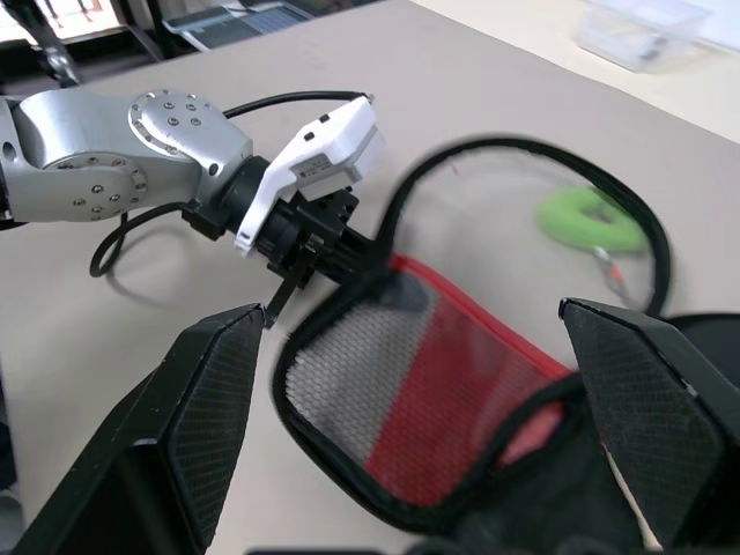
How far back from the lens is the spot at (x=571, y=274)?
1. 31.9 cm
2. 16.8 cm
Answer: 1
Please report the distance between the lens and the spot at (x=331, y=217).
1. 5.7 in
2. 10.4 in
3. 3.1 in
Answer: 2
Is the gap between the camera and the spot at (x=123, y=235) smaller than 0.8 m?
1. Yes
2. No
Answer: 1
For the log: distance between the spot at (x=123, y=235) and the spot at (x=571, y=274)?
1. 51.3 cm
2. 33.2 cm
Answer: 2
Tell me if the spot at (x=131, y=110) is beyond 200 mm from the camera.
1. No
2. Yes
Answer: 2
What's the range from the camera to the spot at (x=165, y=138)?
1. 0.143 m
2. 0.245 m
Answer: 2
